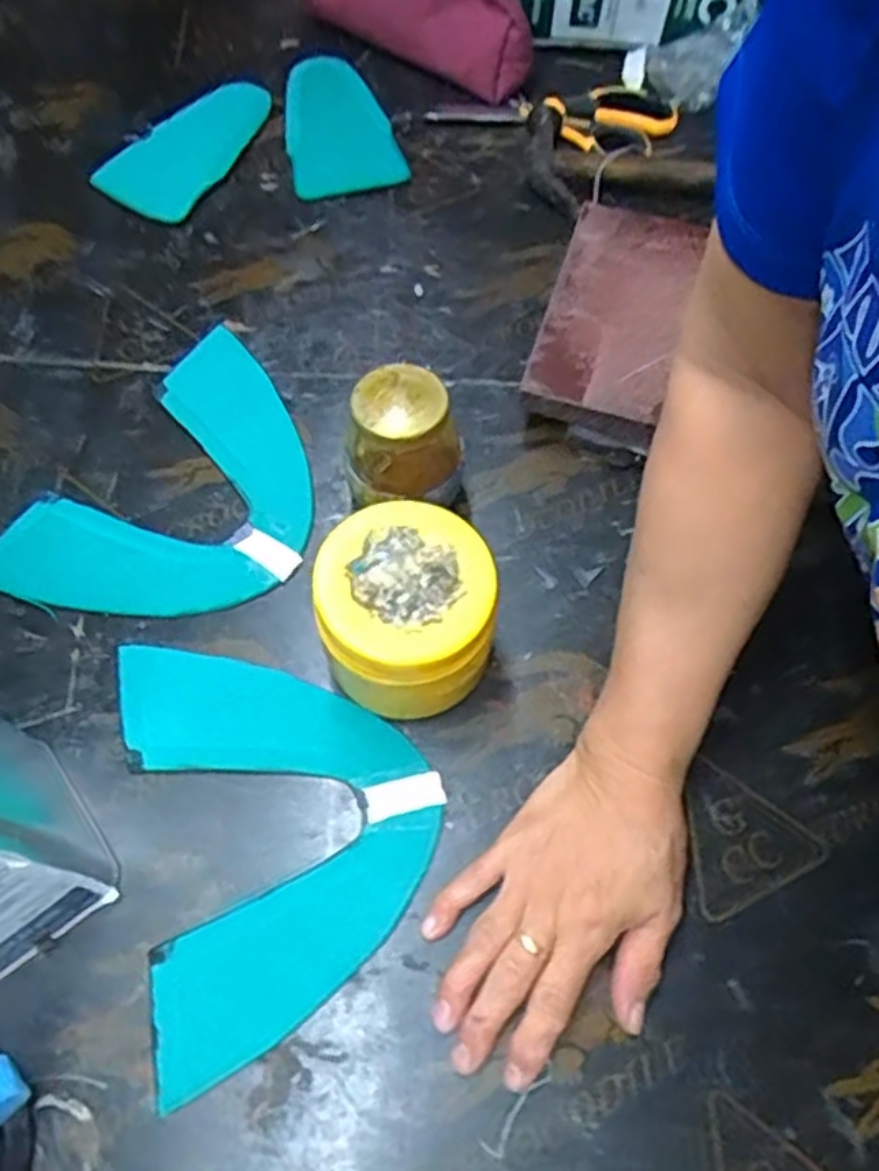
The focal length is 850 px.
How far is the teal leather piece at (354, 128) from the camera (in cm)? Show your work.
Edges: (334, 56), (334, 197)
Actual span ≈ 11.8 cm
Apparent span = 197 − 56 = 141 px
Distance from the camera = focal length × actual span ÷ apparent span = 850 × 11.8 ÷ 141 = 71.1 cm
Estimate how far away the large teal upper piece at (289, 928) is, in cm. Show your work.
Edges: (169, 648), (169, 1114)
Actual span ≈ 25.7 cm
Apparent span = 1114 − 648 = 466 px
Distance from the camera = focal length × actual span ÷ apparent span = 850 × 25.7 ÷ 466 = 46.9 cm
